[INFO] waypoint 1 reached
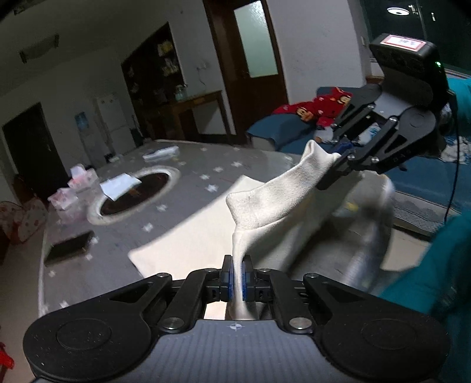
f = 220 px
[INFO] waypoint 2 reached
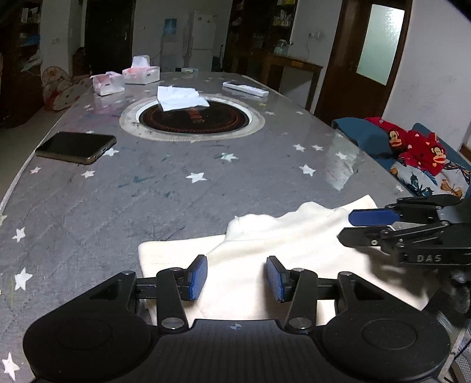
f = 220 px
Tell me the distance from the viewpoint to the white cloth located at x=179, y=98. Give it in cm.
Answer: 49.4 cm
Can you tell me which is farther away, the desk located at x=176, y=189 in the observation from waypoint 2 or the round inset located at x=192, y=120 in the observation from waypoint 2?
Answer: The round inset
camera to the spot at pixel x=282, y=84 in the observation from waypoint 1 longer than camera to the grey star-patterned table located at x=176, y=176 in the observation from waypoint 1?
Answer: Yes
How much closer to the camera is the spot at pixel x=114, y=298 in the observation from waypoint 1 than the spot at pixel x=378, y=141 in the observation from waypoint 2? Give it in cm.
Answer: 103.5 cm
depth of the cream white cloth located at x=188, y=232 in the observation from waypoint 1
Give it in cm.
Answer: 36.1 cm
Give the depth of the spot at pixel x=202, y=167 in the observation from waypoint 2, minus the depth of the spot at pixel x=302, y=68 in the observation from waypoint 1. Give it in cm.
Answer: -138.4 cm
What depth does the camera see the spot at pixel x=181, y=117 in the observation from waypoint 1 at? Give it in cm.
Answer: 324.5 cm
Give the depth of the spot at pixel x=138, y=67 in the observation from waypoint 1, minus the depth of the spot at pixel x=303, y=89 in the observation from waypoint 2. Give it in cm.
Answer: 101.4 cm
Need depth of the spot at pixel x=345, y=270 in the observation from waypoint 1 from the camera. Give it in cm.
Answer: 23.6 cm
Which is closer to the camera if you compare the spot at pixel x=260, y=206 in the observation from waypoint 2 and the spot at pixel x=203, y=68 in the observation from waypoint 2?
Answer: The spot at pixel x=260, y=206 in the observation from waypoint 2
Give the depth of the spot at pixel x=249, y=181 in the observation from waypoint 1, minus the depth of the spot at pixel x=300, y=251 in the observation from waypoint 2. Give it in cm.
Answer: 27.8 cm
